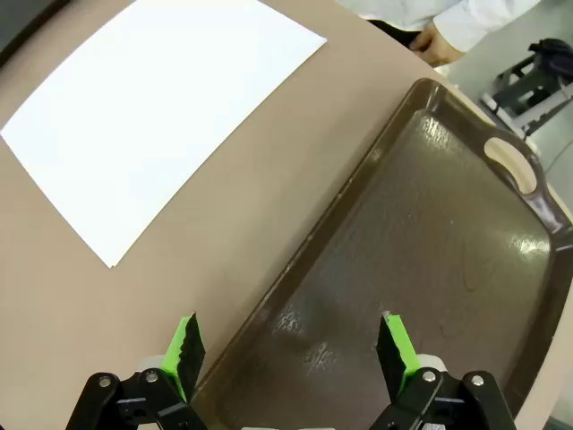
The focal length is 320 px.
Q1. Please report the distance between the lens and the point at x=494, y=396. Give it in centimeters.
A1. 7.2 centimeters

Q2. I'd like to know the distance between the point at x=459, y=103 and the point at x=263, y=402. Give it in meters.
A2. 0.327 meters

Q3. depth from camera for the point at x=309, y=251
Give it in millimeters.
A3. 234 millimeters

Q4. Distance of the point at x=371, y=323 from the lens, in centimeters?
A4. 24.5 centimeters

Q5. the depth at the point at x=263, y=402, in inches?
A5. 8.8 inches

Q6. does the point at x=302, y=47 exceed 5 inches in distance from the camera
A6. yes

